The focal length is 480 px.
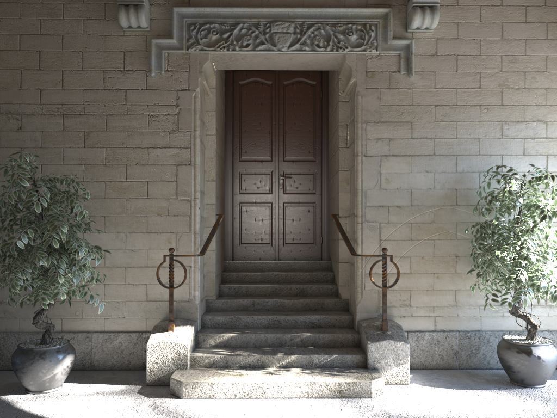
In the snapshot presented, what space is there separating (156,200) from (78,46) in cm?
138

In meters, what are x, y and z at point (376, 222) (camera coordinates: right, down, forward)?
(0.79, -0.07, 3.88)

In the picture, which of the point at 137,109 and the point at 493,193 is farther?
the point at 137,109

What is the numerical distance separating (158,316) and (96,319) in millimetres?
495

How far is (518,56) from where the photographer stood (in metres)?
3.90

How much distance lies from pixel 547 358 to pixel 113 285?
10.6ft

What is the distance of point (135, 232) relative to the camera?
3856mm

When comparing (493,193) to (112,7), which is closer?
(493,193)

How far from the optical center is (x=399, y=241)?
12.7 ft

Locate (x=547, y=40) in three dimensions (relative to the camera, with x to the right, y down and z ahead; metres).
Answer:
(2.18, -1.55, 3.90)

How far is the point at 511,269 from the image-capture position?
11.3 ft

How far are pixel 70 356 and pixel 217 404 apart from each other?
3.65 feet

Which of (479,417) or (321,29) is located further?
(321,29)

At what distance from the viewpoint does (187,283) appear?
3858mm

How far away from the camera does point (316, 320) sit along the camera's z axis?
3.99 metres

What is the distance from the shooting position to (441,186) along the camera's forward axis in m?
3.88

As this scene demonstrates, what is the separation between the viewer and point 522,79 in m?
3.90

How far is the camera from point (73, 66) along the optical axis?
386cm

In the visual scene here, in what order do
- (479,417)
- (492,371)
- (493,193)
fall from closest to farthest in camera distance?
(479,417)
(493,193)
(492,371)

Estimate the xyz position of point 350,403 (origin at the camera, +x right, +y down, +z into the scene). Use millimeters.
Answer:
(460, 1098, 3077)

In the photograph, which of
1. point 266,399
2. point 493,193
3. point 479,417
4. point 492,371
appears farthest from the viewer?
point 492,371

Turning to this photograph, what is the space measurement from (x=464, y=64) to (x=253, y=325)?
2.73 m

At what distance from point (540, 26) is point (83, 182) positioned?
3901 millimetres
